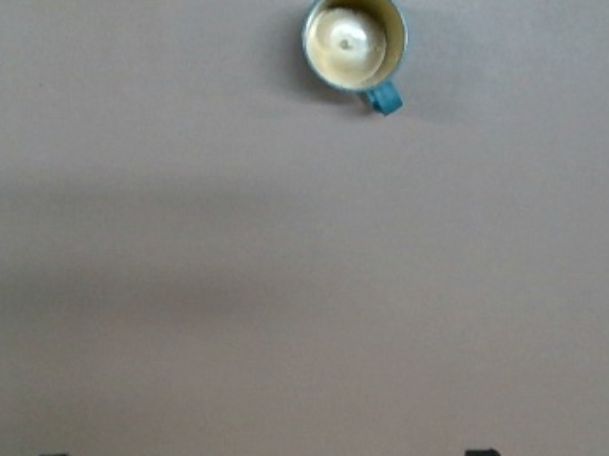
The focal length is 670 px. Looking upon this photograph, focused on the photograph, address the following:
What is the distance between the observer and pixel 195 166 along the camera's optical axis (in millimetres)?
619

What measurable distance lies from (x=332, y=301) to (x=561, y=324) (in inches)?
8.93

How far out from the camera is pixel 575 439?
2.215ft

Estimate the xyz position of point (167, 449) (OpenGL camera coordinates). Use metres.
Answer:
(-0.138, -0.224, -0.675)

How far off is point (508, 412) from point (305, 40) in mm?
415

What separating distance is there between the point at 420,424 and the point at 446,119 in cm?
30.4

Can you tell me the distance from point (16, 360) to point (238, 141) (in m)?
0.307

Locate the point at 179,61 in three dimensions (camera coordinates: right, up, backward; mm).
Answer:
(-112, 151, -600)

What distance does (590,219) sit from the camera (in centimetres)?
62.9

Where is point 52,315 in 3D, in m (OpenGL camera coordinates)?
(-0.243, -0.085, -0.647)

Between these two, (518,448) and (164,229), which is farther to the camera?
(518,448)

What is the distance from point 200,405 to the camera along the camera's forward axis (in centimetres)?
66.6

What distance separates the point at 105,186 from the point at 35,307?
13.9 centimetres

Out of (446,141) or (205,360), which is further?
(205,360)

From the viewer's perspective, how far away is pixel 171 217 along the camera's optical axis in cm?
62.9

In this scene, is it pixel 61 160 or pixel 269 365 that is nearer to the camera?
pixel 61 160

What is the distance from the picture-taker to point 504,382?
26.07 inches

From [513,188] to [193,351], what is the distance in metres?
0.345

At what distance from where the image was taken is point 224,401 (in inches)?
26.18

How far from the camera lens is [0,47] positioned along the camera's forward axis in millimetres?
597

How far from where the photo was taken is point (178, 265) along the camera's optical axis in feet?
2.093
